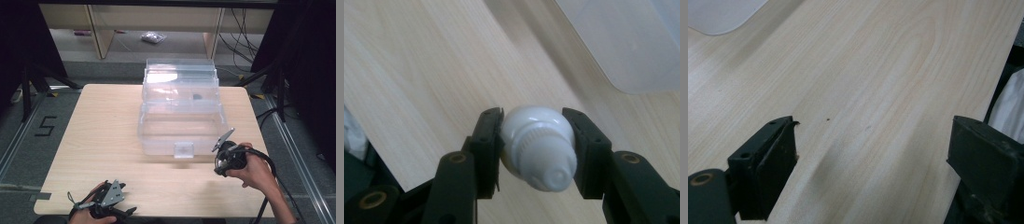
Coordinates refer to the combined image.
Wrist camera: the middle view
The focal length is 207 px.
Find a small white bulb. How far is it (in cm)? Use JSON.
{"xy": [539, 146], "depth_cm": 7.0}
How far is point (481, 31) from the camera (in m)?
0.192
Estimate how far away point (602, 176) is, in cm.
7.5
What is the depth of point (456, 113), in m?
0.192
